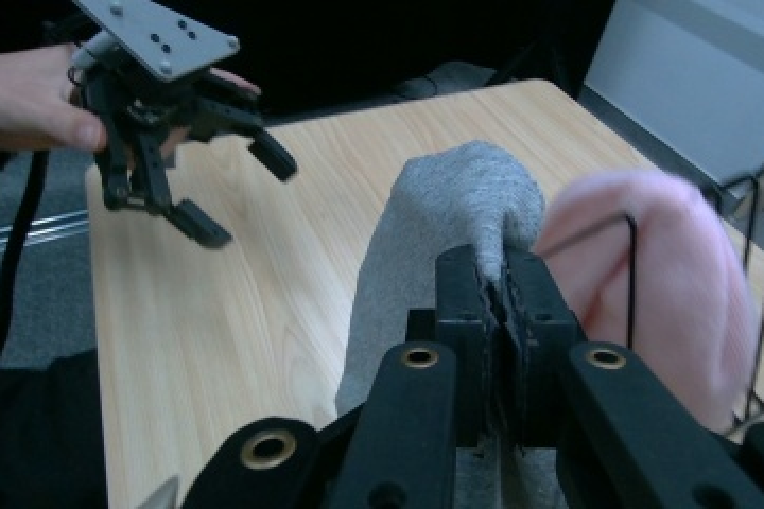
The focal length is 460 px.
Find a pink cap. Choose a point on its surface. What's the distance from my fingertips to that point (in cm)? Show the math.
Where the fingertips would meet: at (483, 281), depth ≈ 11.2 cm
Pink cap: at (667, 287), depth ≈ 22.1 cm
Ahead = object depth − fingertip depth = 22.1 − 11.2 = 10.9 cm
Right of the fingertips ≈ 9.7 cm
Down from the fingertips ≈ 0.9 cm
Total distance = √(ahead² + right² + down²) = √(10.9² + 9.7² + 0.9²) = 14.6 cm
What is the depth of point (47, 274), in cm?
109.0
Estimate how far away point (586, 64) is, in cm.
158.8
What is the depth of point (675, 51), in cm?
143.9
